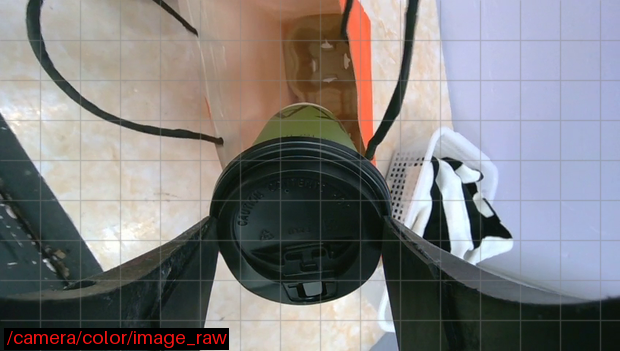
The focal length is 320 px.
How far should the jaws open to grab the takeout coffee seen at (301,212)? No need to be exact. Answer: 8 cm
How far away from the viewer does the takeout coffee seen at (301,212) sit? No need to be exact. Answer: 14 cm
